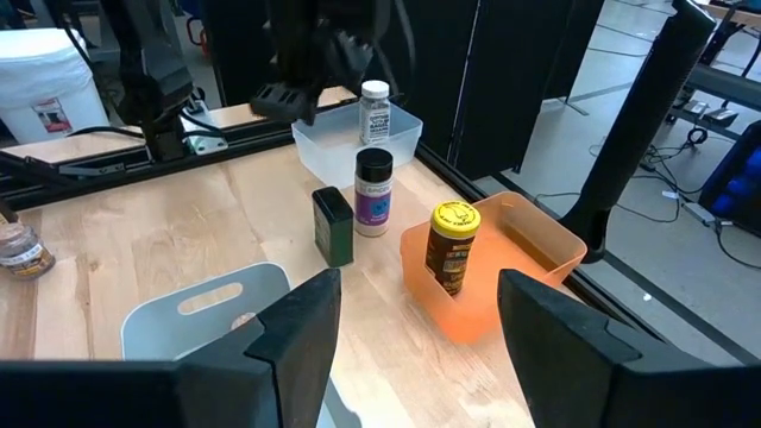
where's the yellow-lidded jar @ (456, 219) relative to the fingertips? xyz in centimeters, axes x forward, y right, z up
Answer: (27.5, 6.3, 1.5)
